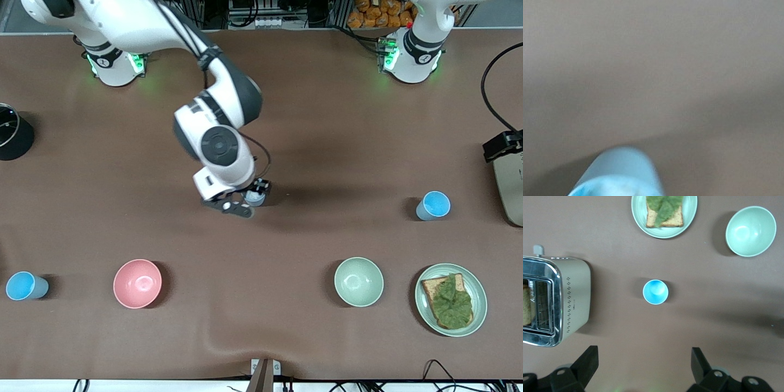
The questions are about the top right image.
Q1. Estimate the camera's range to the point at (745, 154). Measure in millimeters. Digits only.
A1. 308

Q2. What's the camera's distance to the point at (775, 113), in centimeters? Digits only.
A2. 30.0

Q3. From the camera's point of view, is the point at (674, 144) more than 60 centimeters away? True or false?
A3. False

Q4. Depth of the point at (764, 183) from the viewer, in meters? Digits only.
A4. 0.315

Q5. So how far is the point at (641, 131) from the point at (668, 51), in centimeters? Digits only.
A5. 7.0

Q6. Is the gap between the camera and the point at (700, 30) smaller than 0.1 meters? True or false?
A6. False

